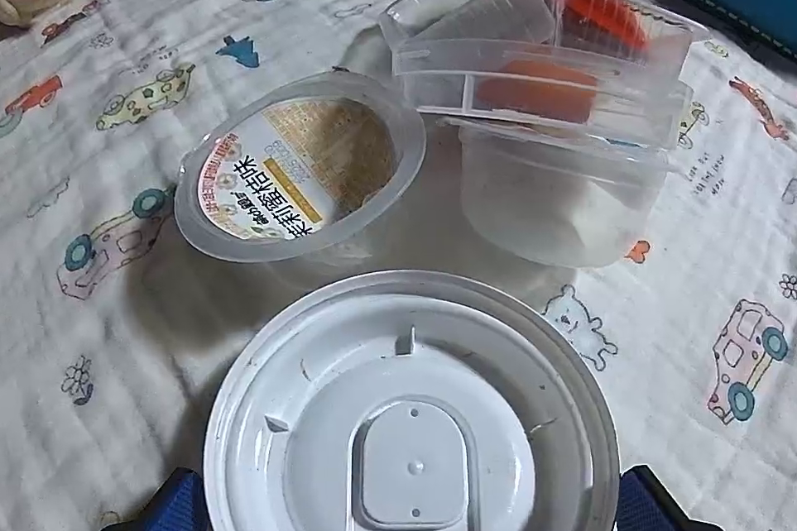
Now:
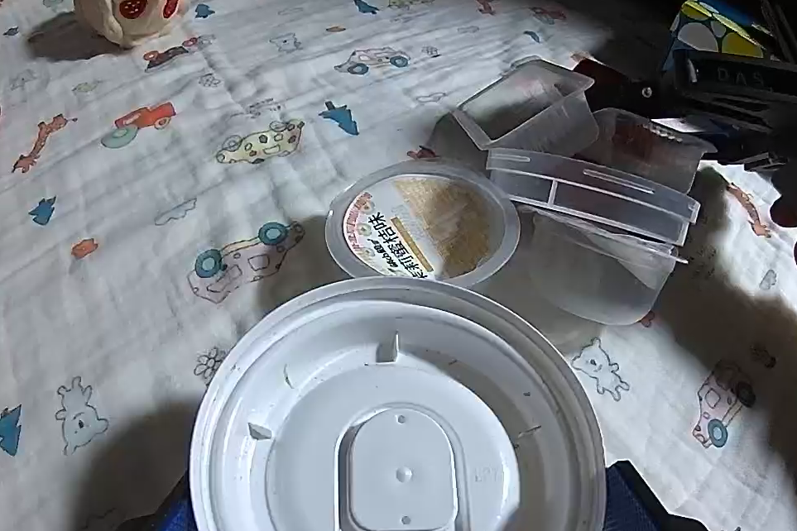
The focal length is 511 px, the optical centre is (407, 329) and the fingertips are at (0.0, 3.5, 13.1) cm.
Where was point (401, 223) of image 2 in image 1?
[277, 165]
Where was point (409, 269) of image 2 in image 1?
[284, 226]
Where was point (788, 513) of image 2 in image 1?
out of view
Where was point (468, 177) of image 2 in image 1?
[366, 90]
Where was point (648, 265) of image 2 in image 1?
[629, 179]
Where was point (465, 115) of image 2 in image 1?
[392, 22]
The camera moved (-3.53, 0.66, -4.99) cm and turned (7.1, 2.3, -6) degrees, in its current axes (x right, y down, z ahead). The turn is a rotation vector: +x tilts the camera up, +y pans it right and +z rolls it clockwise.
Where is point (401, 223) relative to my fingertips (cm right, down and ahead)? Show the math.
In image 1: (277, 165)
Lens distortion: small
Without the rotation = (277, 165) rotated by (-7.1, -2.3, 6) degrees = (274, 218)
Disparity in x = 274 - 401 = -127 px
Pixels from centre = 274 - 407 = -133 px
Depth = (focal length × move right - pixels from centre × move ahead) / disparity = (511 × (-3.53) - (-133) × (-4.99)) / (-127) = (-1803.83 - 663.67) / (-127) = -2467.5 / (-127) = 19.4 cm
Right of the camera = (x - centre x) × depth / focal length = (401 - 407) × 19.4 / 511 = -0.2 cm
Down from the camera = (y - centre y) × depth / focal length = (223 - 329) × 19.4 / 511 = -4.0 cm
From the fingertips = (right, down, depth) - fingertips = (-0.2, -4.0, 19.4) - (0.0, 3.5, 13.1) = (-0.2, -7.5, 6.3) cm
Is that point where the fingertips would close? no
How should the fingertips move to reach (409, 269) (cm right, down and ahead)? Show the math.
In image 1: (284, 226)
Lens distortion: small
Without the rotation = (284, 226) rotated by (-7.1, -2.3, 6) degrees = (273, 277)
Disparity in x = 273 - 409 = -136 px
Pixels from centre = 273 - 407 = -134 px
Depth = (focal length × move right - pixels from centre × move ahead) / disparity = (511 × (-3.53) - (-134) × (-4.99)) / (-136) = (-1803.83 - 668.66) / (-136) = -2472.49 / (-136) = 18.2 cm
Right of the camera = (x - centre x) × depth / focal length = (409 - 407) × 18.2 / 511 = 0.1 cm
Down from the camera = (y - centre y) × depth / focal length = (269 - 329) × 18.2 / 511 = -2.1 cm
From the fingertips = (right, down, depth) - fingertips = (0.1, -2.1, 18.2) - (0.0, 3.5, 13.1) = (0.1, -5.6, 5.1) cm
Is that point where the fingertips would close? no
